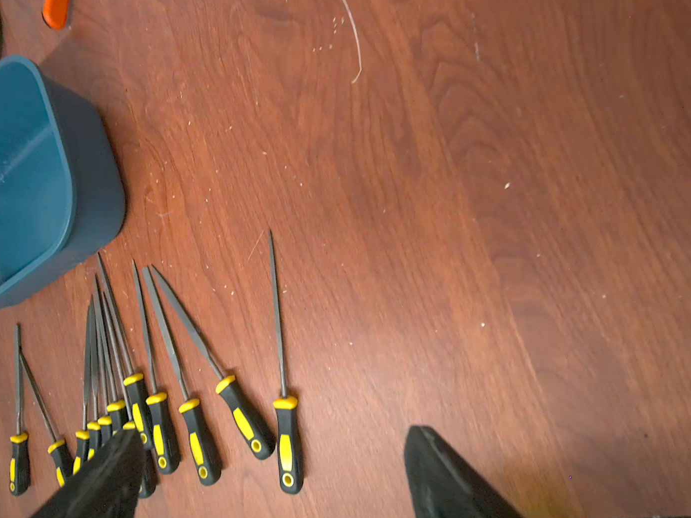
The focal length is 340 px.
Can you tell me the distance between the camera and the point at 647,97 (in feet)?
0.678

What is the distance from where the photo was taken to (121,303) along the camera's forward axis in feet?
0.920

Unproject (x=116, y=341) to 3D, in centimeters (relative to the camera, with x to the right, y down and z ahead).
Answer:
(-21.7, 7.3, 28.3)

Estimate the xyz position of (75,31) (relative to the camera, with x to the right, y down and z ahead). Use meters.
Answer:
(-0.265, -0.210, 0.285)

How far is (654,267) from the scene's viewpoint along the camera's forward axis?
0.685ft

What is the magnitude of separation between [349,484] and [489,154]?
223 millimetres

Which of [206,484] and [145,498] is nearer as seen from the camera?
[206,484]

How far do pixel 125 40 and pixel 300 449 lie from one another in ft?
1.174

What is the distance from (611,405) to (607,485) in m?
0.041

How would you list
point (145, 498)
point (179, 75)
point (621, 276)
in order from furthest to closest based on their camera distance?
point (145, 498), point (179, 75), point (621, 276)

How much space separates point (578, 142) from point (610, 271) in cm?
6.7

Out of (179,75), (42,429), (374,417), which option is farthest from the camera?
(42,429)

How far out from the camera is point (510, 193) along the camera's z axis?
21.9 centimetres

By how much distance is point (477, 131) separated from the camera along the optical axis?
0.221 metres

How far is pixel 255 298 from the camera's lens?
0.253 metres

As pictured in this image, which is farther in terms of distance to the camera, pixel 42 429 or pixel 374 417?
pixel 42 429

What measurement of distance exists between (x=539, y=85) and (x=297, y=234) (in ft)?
0.535

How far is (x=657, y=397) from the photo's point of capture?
210 millimetres

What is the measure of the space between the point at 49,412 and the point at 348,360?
1.104ft

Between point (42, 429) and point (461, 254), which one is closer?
point (461, 254)

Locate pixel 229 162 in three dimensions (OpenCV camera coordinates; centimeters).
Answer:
(-9.2, -7.2, 25.4)

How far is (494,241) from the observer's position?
221 mm

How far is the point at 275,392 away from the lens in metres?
0.252
